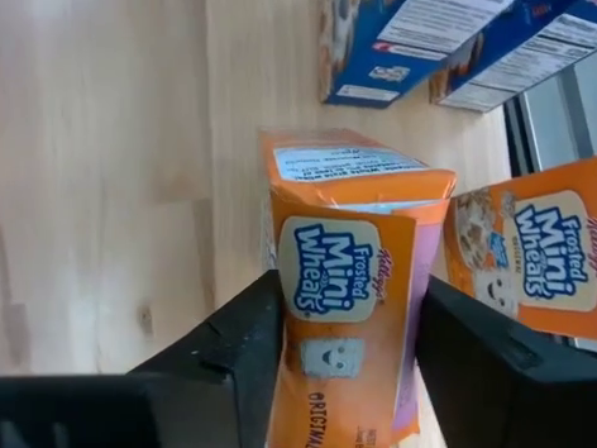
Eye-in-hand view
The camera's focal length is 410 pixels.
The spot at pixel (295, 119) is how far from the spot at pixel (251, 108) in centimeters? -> 2.6 cm
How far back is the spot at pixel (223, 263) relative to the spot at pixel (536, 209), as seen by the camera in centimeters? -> 4.1 cm
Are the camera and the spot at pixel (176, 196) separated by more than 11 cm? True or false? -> true
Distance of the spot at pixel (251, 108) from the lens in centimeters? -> 23.6 cm
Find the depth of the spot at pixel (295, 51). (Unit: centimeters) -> 24.5 cm
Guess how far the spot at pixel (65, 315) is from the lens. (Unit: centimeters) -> 24.1 cm
